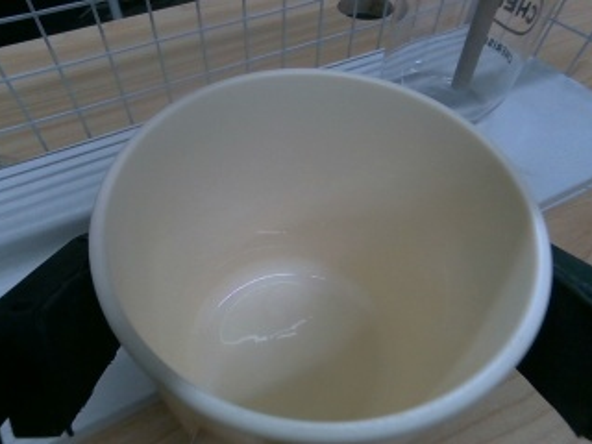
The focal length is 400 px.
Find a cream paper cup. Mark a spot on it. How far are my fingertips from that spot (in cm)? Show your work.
Where the fingertips would meet: pixel (295, 248), depth ~ 11.4 cm
Cream paper cup: pixel (313, 250), depth ~ 14.1 cm
Forward = object depth - fingertip depth = 14.1 - 11.4 = 2.7 cm
Right of the fingertips ~ 0.9 cm
Down from the fingertips ~ 0.2 cm
Distance = sqrt(forward**2 + right**2 + down**2) = sqrt(2.7**2 + 0.9**2 + 0.2**2) = 2.9 cm
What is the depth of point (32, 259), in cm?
18.2
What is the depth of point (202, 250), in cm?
11.9
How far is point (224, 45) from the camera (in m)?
0.317
